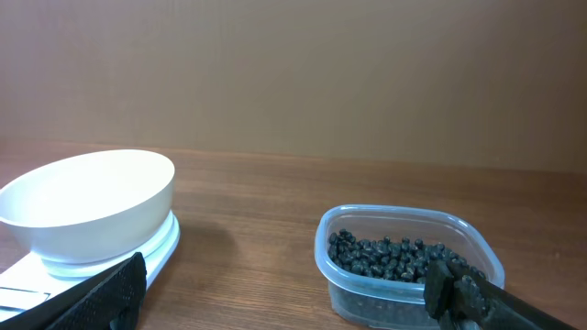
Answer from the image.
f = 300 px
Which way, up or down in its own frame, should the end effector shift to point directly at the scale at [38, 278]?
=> down
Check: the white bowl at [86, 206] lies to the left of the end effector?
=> Yes
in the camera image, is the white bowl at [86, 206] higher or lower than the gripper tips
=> Higher
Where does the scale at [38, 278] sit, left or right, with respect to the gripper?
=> left
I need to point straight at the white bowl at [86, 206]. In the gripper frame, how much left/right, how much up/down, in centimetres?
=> left by 25.9, down by 13.2
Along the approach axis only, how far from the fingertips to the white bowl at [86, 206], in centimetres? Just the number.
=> 24.3
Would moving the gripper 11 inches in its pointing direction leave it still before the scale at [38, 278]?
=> No
